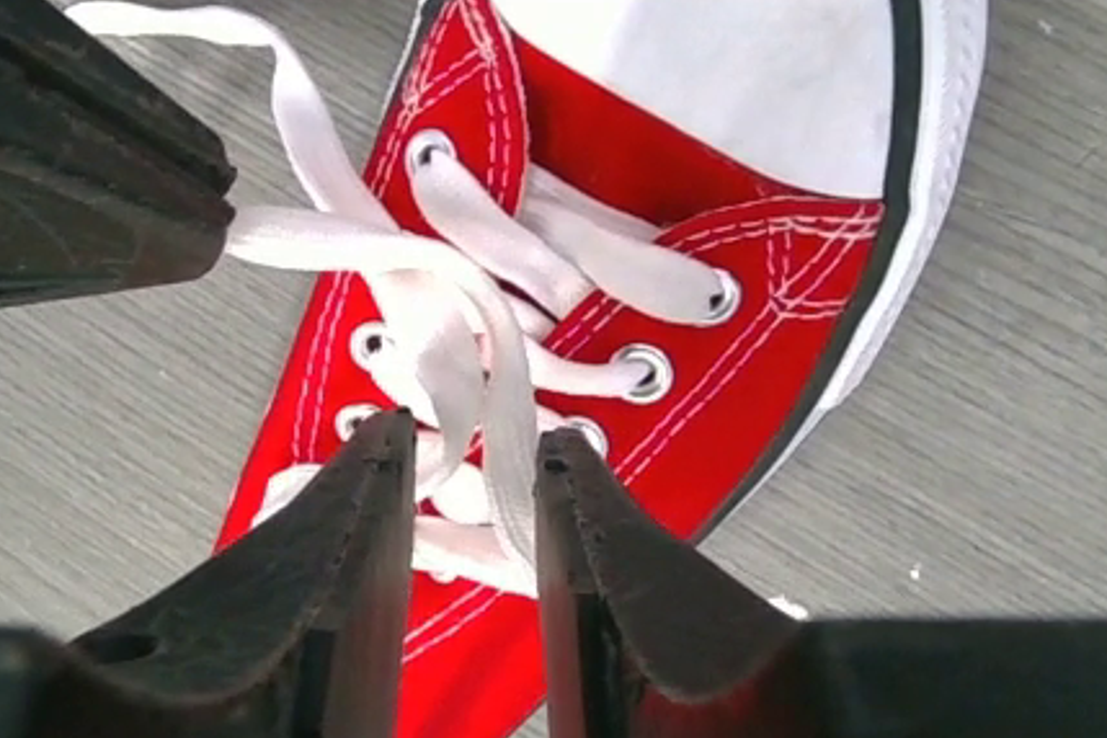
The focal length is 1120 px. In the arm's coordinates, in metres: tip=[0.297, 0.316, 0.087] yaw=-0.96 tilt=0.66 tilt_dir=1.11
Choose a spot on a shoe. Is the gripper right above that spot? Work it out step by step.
Shoe: at (618, 249)
Going straight down, the gripper lands at: (501, 407)
Gap right in the picture ≈ 0.012 m
Gap up in the picture ≈ 0.021 m
Picture right, in the arm's axes = (cos(yaw), sin(yaw)) = (cos(-0.96), sin(-0.96)) = (0.574, -0.819)
Picture up, in the arm's axes = (-sin(yaw), cos(yaw)) = (0.819, 0.574)
Move = gap right × picture right + gap up × picture up = 0.012 × (0.574, -0.819) + 0.021 × (0.819, 0.574) = (0.024, 0.002) m
New position = tip + move = (0.297, 0.316) + (0.024, 0.002) = (0.321, 0.318) m
Length of the move = √(0.024² + 0.002²) = 0.024 m
Lined up (within 0.02 m)? 0.024 ≥ 0.02, so no
